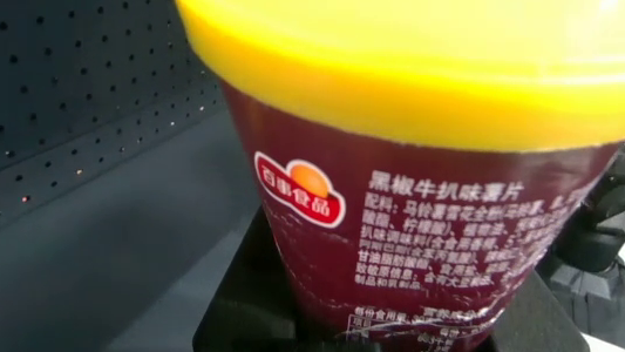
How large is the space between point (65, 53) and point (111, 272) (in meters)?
0.180

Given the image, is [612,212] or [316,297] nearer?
[316,297]

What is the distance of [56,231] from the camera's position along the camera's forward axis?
340 millimetres

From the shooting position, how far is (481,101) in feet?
0.106

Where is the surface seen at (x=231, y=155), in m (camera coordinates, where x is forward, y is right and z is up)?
(0.487, -0.100, 0.026)

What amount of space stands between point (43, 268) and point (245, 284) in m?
0.310

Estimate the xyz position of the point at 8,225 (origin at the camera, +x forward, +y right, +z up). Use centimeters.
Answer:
(33.3, -25.2, -4.2)

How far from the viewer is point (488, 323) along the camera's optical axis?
63mm

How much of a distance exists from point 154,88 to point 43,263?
0.631 feet

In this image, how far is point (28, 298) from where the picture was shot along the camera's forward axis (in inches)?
11.52

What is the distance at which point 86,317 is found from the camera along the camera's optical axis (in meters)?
0.293

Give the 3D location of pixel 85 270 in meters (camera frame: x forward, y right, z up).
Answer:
(0.321, -0.183, -0.076)

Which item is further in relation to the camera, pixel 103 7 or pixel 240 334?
pixel 103 7

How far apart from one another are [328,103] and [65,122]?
0.374 meters

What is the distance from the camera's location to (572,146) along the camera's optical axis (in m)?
0.036

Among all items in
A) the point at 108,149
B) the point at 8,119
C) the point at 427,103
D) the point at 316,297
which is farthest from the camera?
the point at 108,149

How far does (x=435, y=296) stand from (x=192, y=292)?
1.018 ft

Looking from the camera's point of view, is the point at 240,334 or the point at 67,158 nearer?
the point at 240,334

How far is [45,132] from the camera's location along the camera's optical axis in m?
0.330

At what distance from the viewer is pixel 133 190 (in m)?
0.397

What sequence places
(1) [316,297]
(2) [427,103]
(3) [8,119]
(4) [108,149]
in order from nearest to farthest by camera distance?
(2) [427,103]
(1) [316,297]
(3) [8,119]
(4) [108,149]

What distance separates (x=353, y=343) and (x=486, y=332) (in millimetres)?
24

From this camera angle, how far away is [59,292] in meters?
0.302
